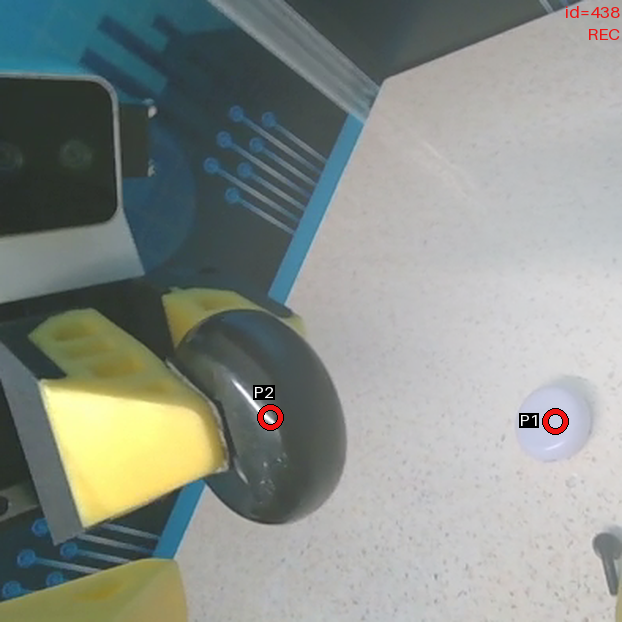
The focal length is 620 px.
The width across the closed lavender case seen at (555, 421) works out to 4.6 centimeters.
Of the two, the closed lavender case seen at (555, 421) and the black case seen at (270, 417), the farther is the closed lavender case.
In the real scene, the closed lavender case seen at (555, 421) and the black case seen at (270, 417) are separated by 28.6 centimeters, point to point.
